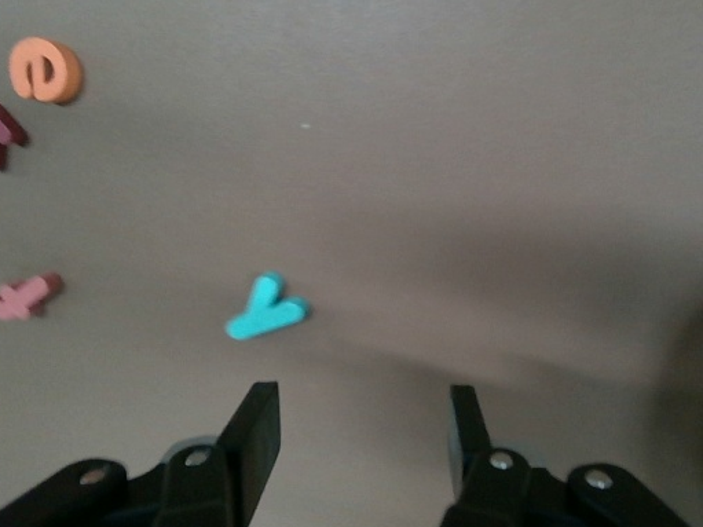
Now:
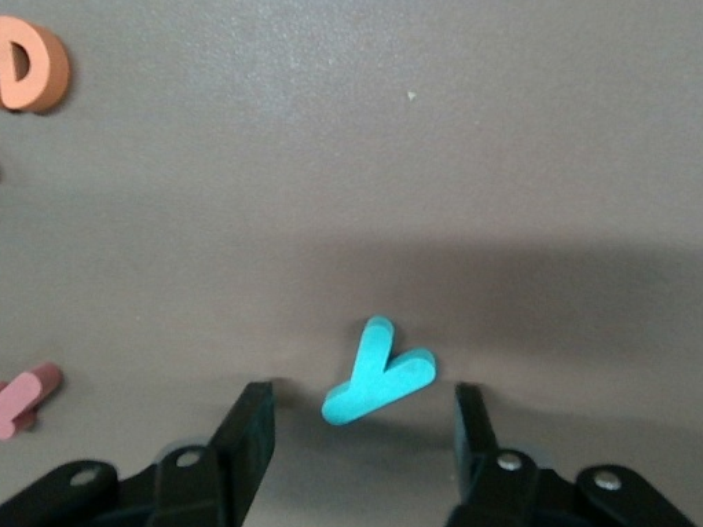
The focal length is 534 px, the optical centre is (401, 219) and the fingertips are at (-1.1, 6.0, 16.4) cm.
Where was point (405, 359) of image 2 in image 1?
[285, 303]
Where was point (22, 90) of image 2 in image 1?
[48, 89]
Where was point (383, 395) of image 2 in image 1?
[269, 324]
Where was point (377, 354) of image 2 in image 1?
[266, 297]
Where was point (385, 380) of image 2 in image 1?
[271, 315]
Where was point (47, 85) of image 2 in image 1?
[65, 87]
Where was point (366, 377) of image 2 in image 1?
[257, 311]
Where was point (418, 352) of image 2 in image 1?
[295, 300]
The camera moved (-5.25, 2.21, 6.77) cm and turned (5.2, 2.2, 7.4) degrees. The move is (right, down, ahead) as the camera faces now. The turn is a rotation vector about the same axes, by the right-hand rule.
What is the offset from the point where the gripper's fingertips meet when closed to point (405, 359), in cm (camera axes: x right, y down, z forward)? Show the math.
In image 1: (285, 303)
Lens distortion: small
With the camera's turn undone = (285, 303) rotated by (-5.2, -2.2, -7.4) degrees = (276, 371)
Disparity in x = 276 − 405 = -129 px
Pixels from centre = 276 − 401 = -125 px
Depth = (focal length × move right − pixels from centre × move ahead) ÷ disparity = (534 × (-5.25) − (-125) × 6.77) ÷ (-129) = (-2803.5 − (-846.25)) ÷ (-129) = -1957.25 ÷ (-129) = 15.2 cm
Right of the camera = (x − centre x) × depth ÷ focal length = (405 − 401) × 15.2 ÷ 534 = 0.1 cm
Down from the camera = (y − centre y) × depth ÷ focal length = (359 − 219) × 15.2 ÷ 534 = 4.0 cm
Offset = (right, down, depth) − fingertips = (0.1, 4.0, 15.2) − (-1.1, 6.0, 16.4) = (1.2, -2.0, -1.2) cm
If I closed now, would that point be between the fingertips? no
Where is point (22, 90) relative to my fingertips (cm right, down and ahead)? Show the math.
In image 1: (48, 89)
Lens distortion: small
With the camera's turn undone = (48, 89) rotated by (-5.2, -2.2, -7.4) degrees = (12, 185)
Disparity in y = 185 − 90 = 95 px
Pixels from centre = 185 − 219 = -34 px
Depth = (focal length × move down − pixels from centre × move ahead) ÷ disparity = (534 × 2.21 − (-34) × 6.77) ÷ 95 = (1180.14 − (-230.18)) ÷ 95 = 1410.32 ÷ 95 = 14.8 cm
Right of the camera = (x − centre x) × depth ÷ focal length = (22 − 401) × 14.8 ÷ 534 = -10.5 cm
Down from the camera = (y − centre y) × depth ÷ focal length = (90 − 219) × 14.8 ÷ 534 = -3.6 cm
Offset = (right, down, depth) − fingertips = (-10.5, -3.6, 14.8) − (-1.1, 6.0, 16.4) = (-9.4, -9.6, -1.6) cm
If I closed now, would that point be between the fingertips? no
